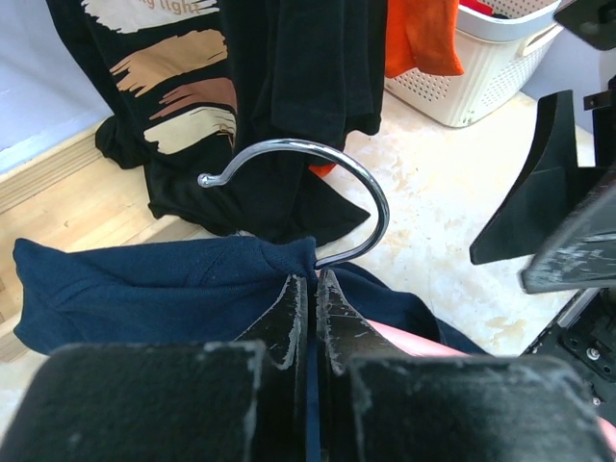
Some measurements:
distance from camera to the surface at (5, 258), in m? 0.521
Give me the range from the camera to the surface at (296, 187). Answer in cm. 43.0
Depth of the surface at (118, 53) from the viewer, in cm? 43.4
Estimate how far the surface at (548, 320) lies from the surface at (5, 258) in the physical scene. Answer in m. 0.734
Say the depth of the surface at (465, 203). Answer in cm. 55.9
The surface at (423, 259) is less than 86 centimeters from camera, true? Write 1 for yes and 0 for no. 1
